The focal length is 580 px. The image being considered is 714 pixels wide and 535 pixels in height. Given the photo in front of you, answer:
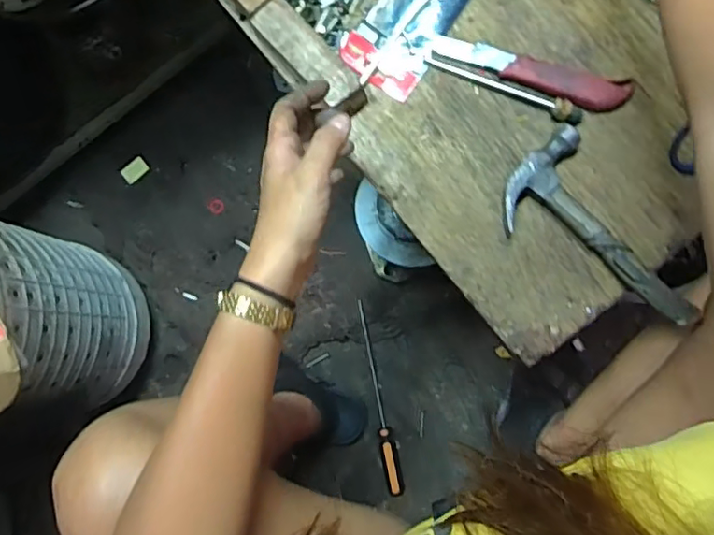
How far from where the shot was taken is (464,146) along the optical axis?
1.844 ft

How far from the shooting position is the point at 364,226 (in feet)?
2.494

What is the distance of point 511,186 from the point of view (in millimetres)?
535

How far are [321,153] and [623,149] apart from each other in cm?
32.1

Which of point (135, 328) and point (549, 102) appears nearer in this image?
point (549, 102)

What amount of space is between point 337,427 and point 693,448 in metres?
0.633

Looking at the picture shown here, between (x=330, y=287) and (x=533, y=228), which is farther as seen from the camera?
(x=330, y=287)

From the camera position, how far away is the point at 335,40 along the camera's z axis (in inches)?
22.65

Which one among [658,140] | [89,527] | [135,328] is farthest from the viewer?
[135,328]

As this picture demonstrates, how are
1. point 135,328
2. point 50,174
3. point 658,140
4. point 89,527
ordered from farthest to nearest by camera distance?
point 50,174, point 135,328, point 658,140, point 89,527

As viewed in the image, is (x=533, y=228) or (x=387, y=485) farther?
(x=387, y=485)

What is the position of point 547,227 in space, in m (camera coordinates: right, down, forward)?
(0.179, -0.037, 0.547)

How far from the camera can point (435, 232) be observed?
0.556 metres

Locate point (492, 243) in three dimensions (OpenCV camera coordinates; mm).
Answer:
(129, -23, 552)

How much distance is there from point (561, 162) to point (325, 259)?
1.355ft

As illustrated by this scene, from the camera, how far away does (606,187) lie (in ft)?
1.785

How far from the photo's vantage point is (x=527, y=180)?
0.531 meters

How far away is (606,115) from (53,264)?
0.605 meters

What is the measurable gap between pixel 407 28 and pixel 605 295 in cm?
31.9

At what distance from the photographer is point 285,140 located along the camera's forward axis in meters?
0.406

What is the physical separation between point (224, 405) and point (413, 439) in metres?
0.533

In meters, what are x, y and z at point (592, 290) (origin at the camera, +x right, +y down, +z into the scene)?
(0.218, 0.021, 0.538)

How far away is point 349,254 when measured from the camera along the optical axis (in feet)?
2.865
